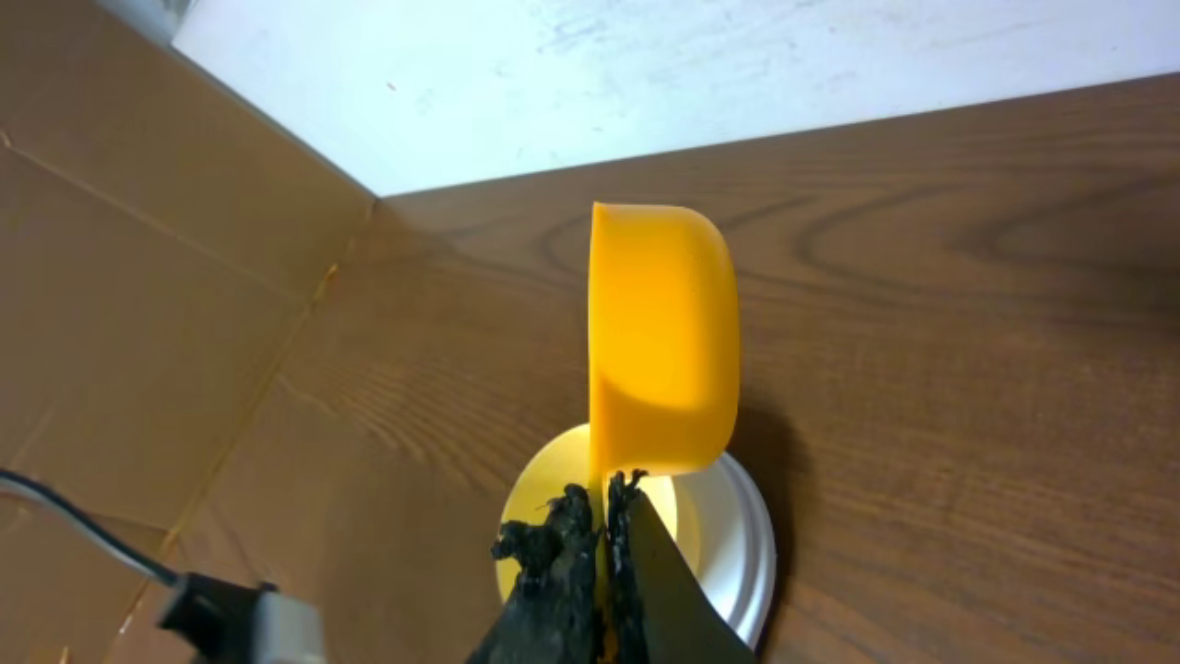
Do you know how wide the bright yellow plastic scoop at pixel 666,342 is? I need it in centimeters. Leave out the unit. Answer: 2.6
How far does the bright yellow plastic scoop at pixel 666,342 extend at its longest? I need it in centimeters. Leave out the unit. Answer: 4.9
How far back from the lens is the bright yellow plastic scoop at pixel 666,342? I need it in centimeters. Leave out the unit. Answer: 10.1
